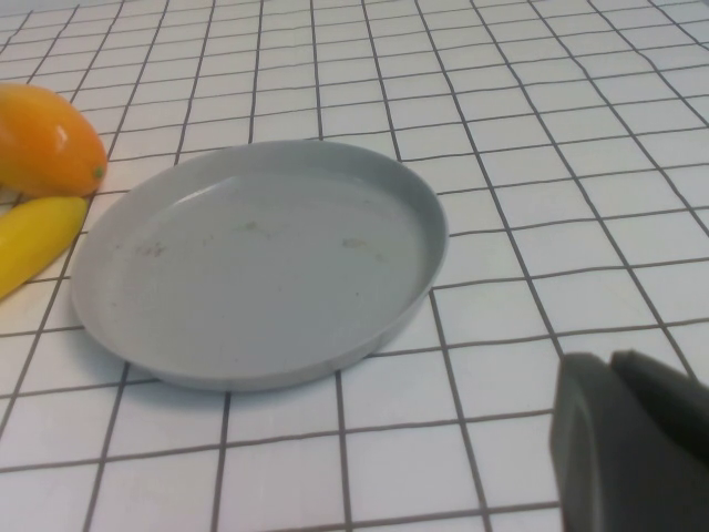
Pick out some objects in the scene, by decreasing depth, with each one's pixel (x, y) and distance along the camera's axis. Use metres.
- orange mango: [48, 147]; 0.385 m
- yellow banana: [33, 233]; 0.365 m
- gray plate: [275, 264]; 0.355 m

